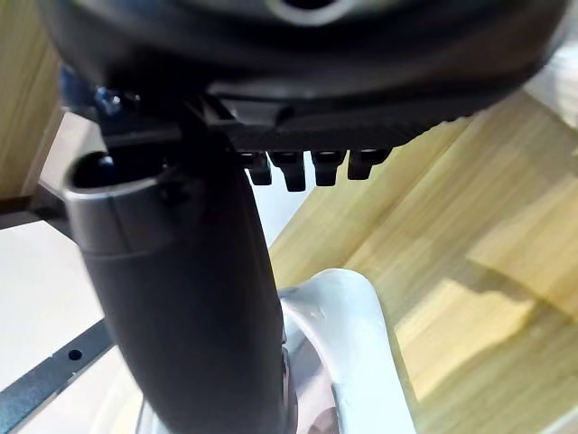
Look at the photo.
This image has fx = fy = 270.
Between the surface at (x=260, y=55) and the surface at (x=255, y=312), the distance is 5.7 cm.
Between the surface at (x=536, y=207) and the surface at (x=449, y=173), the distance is 7.3 cm.
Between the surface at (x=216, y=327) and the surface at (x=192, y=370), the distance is 1.1 cm.
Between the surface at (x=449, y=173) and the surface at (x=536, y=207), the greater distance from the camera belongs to the surface at (x=449, y=173).
